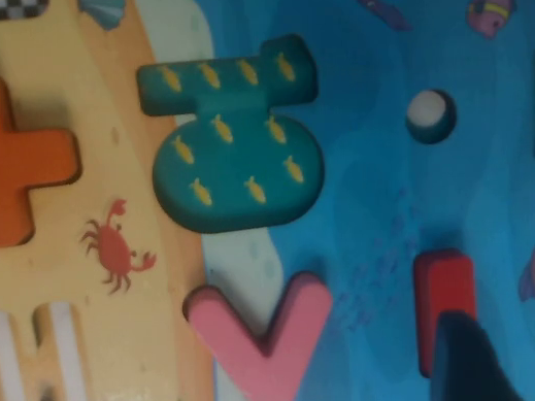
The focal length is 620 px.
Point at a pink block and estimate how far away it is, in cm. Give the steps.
Position in the image: (267, 369)
Opposite edges: (223, 366), (324, 286)
Size in the image = √((324 − 223)² + (366 − 286)²) = 129 px
Physical size ≈ 3.2 cm
Distance = focal length × physical size / size in the image = 620 × 3.2 / 129 = 15.4 cm
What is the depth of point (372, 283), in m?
0.166
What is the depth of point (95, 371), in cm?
15.4
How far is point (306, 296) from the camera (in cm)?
15.7
